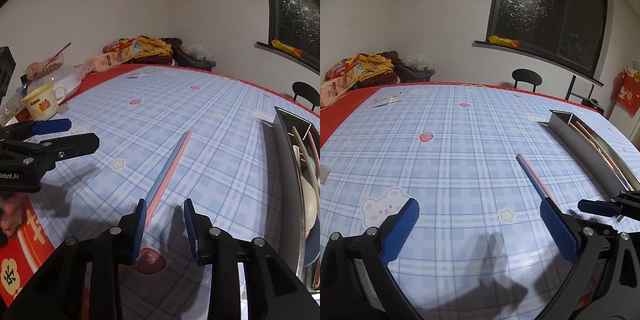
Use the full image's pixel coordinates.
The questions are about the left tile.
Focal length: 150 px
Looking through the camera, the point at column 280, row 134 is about 7 inches away.
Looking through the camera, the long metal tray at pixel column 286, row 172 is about 5 inches away.
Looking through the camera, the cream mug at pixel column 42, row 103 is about 11 inches away.
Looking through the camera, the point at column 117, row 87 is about 16 inches away.
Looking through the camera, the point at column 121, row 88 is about 15 inches away.
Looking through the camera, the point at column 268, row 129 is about 9 inches away.
